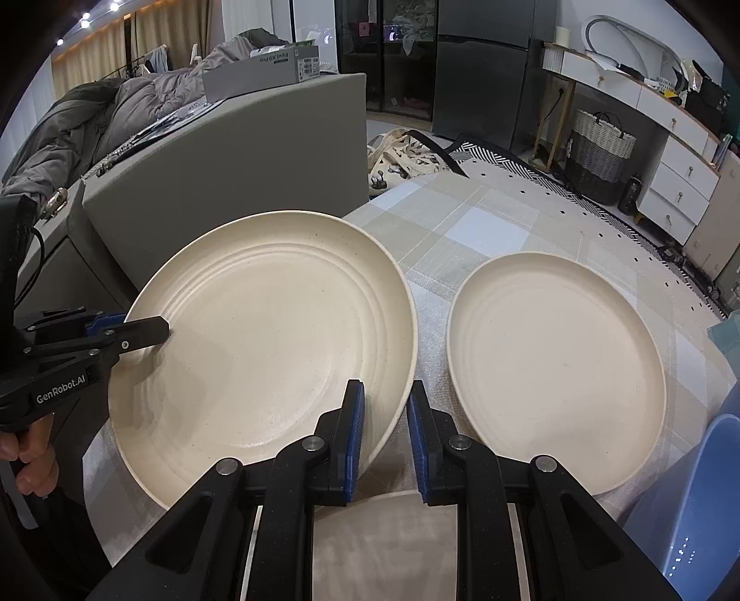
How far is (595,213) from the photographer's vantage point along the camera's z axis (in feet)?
3.211

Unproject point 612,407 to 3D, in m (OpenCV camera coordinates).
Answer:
(0.174, 0.067, 0.154)

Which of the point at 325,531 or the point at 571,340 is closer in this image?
the point at 325,531

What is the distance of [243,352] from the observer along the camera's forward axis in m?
0.146

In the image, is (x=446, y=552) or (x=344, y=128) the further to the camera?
(x=344, y=128)

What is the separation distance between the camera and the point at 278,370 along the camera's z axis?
0.459 feet

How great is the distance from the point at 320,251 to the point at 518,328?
154mm

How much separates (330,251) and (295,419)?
107 mm

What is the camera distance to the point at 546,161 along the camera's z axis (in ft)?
3.996

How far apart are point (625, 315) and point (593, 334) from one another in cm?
3.9

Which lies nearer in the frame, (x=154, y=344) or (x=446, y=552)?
(x=446, y=552)

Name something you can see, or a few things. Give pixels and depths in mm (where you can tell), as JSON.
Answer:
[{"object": "checked tablecloth", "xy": [509, 221], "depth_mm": 282}, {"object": "smaller cream plate", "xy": [555, 379], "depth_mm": 171}, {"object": "woven basket", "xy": [601, 152]}, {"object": "large cream plate", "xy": [259, 352], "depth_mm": 146}]

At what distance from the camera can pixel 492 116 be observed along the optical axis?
110.8cm

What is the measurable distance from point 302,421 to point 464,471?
0.277 feet

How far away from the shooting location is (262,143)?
28.4 centimetres

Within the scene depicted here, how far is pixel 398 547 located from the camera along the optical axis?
0.364ft

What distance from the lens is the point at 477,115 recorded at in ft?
3.801

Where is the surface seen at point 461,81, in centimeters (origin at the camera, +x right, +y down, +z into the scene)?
(41.0, -124.3, 105.3)
